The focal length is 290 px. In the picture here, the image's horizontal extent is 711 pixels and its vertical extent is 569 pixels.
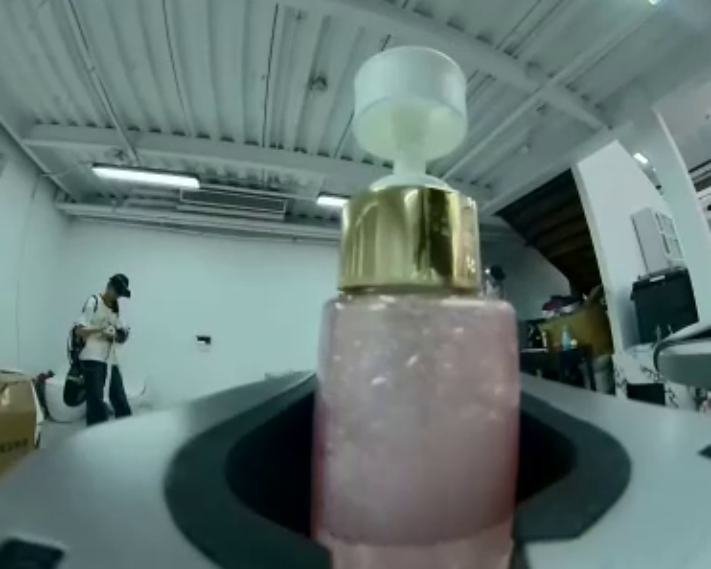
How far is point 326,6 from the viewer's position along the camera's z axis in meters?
1.051

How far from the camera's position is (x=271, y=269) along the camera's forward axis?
12.845 feet

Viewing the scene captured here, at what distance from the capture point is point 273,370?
12.107 ft

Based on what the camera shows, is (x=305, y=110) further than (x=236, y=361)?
No

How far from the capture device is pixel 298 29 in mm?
1362

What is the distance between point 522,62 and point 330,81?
1408mm

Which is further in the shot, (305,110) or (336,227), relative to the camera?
(336,227)

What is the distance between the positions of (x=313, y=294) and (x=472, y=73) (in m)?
3.220

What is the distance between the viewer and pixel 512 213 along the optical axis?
347.1 centimetres

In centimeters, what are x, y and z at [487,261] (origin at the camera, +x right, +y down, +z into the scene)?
(228.6, -35.3, 469.0)

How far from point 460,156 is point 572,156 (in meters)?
1.125

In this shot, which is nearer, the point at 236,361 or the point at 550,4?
the point at 550,4

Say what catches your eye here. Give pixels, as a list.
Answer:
- bottle [416, 416]

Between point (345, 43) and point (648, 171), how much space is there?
679.6 centimetres

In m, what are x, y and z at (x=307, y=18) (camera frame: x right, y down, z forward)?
(-0.340, -1.553, 1.282)

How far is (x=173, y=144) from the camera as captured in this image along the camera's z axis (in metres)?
2.259

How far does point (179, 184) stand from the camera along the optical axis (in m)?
2.555

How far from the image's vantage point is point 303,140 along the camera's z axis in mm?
2469
